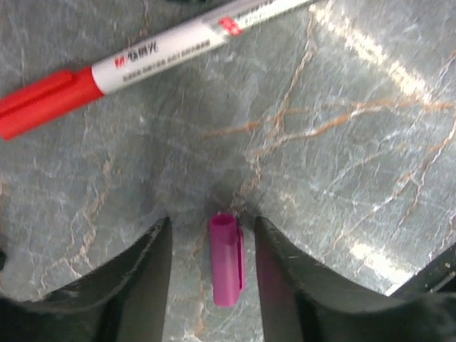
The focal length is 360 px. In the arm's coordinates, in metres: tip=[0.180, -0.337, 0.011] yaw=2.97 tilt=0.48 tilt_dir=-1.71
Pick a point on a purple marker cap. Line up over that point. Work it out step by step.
Purple marker cap: pixel (228, 255)
Going straight down, the gripper lands at: (213, 226)
Gap right in the picture: about 0.006 m
Gap up in the picture: about -0.010 m
Picture right, in the arm's axes = (cos(yaw), sin(yaw)) = (cos(2.97), sin(2.97)) = (-0.985, 0.171)
Picture up, in the arm's axes = (-sin(yaw), cos(yaw)) = (-0.171, -0.985)
Move = gap right * picture right + gap up * picture up = 0.006 * (-0.985, 0.171) + (-0.010) * (-0.171, -0.985) = (-0.004, 0.011) m
Target = tip + move = (0.180, -0.337) + (-0.004, 0.011) = (0.176, -0.326) m
Length of the move = sqrt((-0.004)^2 + 0.011^2) = 0.012 m
Lined up already (within 0.02 m)? 0.012 < 0.02, so yes
